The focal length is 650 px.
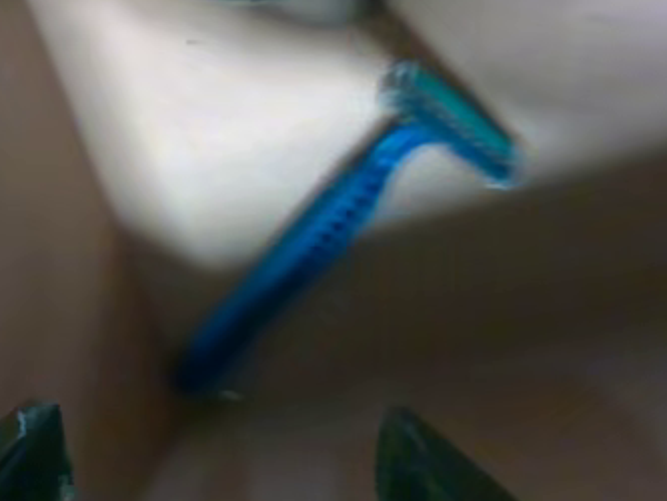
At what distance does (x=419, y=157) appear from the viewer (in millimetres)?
174

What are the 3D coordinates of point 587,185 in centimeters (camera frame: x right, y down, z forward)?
(6.1, -1.6, 17.2)

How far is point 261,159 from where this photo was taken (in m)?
0.180

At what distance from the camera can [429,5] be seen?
0.163 metres

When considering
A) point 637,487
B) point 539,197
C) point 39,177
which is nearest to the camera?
point 637,487

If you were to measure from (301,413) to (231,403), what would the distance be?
2.5cm

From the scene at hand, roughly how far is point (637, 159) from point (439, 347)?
6.8cm

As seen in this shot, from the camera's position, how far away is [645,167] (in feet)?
0.556

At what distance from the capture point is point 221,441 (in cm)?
18.6

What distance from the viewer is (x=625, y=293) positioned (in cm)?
17.9

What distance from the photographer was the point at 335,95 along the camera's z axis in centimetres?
17.2

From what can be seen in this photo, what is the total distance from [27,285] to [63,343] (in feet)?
0.056

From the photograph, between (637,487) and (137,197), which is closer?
(637,487)

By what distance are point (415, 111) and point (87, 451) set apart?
113mm

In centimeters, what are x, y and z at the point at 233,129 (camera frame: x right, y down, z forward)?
(-2.8, -3.4, 17.8)

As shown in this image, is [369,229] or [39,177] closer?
[39,177]

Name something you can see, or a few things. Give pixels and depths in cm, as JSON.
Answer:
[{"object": "blue plastic razor", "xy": [309, 253], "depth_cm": 18.3}]

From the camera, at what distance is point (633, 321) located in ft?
0.591
